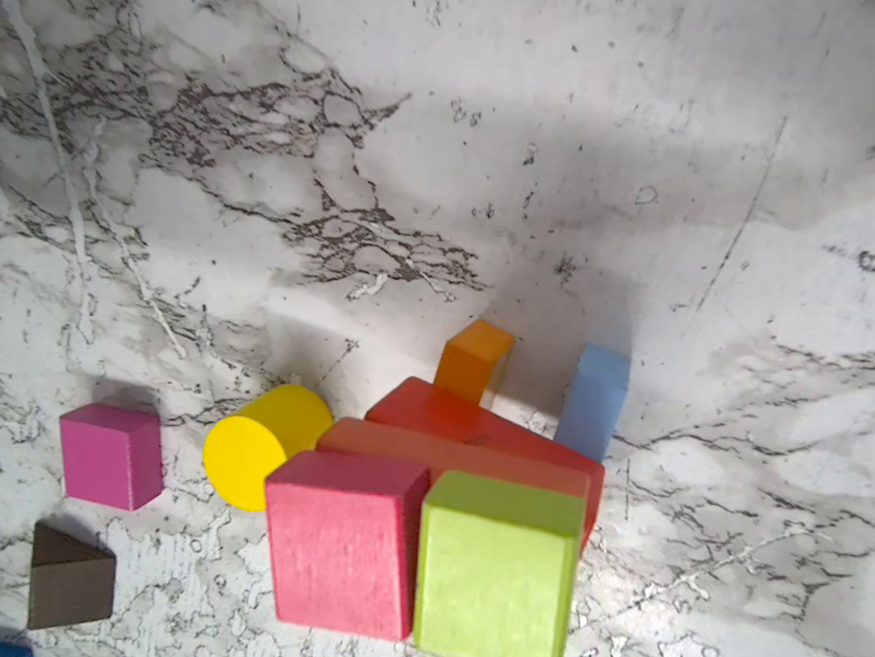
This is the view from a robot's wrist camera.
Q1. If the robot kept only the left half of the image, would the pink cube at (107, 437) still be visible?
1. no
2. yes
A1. 2

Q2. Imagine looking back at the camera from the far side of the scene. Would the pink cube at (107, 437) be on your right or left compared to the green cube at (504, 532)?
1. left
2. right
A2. 2

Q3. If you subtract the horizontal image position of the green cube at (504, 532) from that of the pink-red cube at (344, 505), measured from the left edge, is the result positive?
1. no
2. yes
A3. 1

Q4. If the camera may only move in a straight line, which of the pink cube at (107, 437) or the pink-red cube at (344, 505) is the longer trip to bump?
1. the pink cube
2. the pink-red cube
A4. 1

